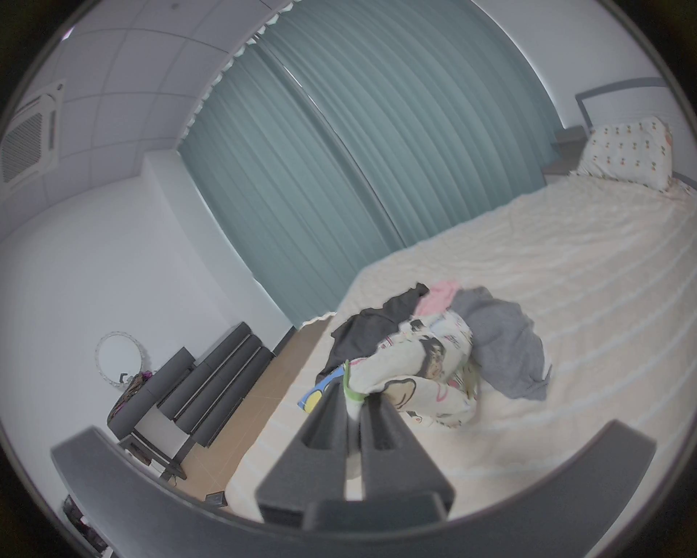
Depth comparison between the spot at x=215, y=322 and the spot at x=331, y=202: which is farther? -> The spot at x=215, y=322
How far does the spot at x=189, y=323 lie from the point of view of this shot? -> Approx. 1.60 m
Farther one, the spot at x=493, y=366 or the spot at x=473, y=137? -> The spot at x=473, y=137
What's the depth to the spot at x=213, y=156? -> Approx. 1.53 m
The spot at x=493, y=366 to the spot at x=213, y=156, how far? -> Approx. 2.60 m
